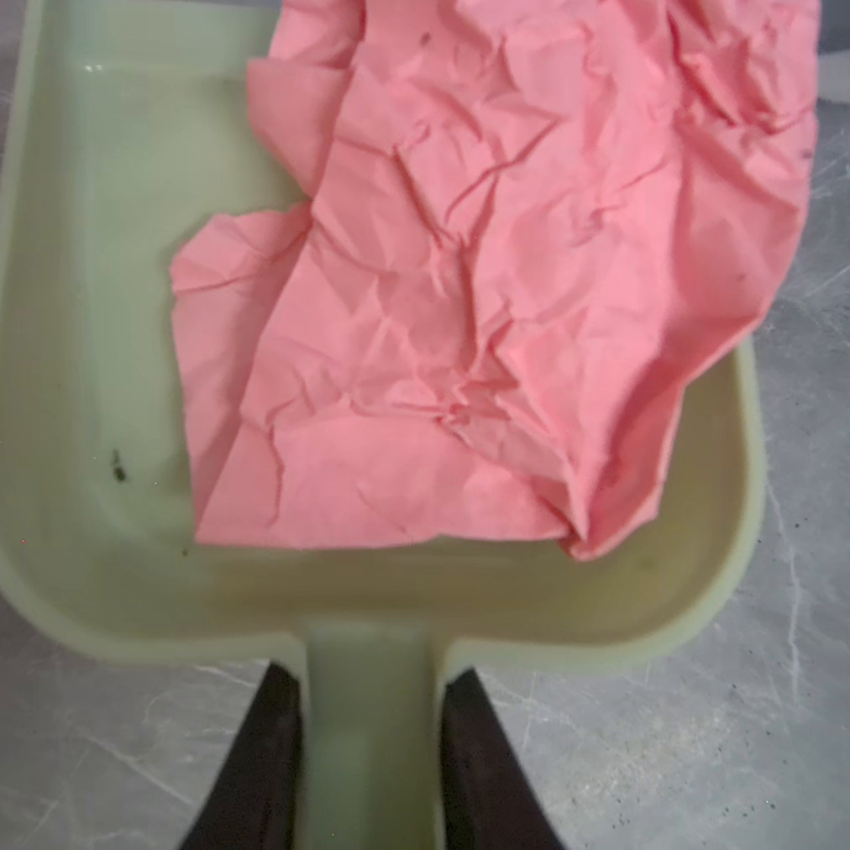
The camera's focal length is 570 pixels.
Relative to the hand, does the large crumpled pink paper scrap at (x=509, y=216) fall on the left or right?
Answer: For the large crumpled pink paper scrap at (x=509, y=216), it's right.
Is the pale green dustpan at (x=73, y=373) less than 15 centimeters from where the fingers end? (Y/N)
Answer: Y
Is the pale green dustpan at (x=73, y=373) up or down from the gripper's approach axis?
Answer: In the end effector's frame, pointing straight at the pale green dustpan at (x=73, y=373) requires the gripper to move up.
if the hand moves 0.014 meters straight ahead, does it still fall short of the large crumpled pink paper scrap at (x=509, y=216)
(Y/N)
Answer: Y
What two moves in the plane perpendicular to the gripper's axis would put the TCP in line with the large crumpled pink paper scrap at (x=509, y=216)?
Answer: To center the large crumpled pink paper scrap at (x=509, y=216) on the tool axis, the gripper moves 2.5 centimeters right and 6.2 centimeters up.
